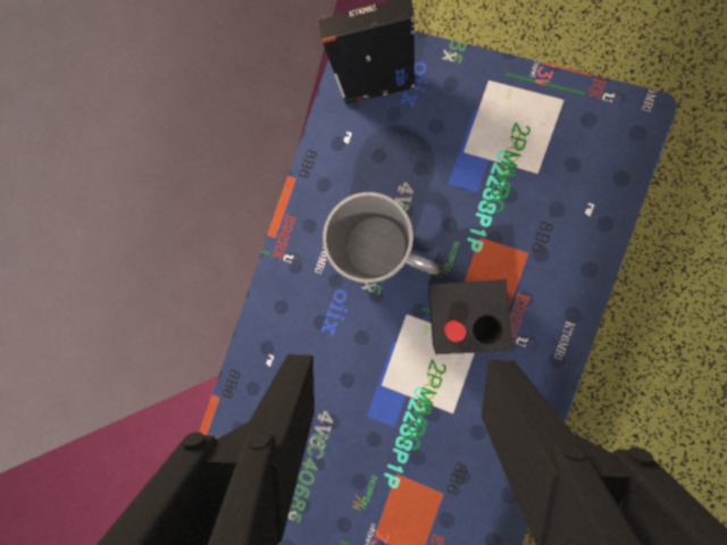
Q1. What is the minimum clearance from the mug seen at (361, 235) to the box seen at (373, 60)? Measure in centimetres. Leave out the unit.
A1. 13.0

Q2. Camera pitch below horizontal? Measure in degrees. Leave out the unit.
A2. 82

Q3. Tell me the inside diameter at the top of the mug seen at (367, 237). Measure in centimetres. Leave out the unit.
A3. 7.8

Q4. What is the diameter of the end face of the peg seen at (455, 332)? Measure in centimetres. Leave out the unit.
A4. 1.7

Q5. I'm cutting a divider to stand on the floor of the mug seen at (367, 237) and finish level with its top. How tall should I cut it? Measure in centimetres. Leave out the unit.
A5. 7.8

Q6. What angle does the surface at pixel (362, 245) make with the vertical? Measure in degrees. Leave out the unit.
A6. 90

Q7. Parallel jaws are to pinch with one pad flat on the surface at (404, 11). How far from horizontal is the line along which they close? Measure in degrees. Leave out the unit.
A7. 89

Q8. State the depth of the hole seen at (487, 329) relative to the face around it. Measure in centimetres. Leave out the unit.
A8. 5.0

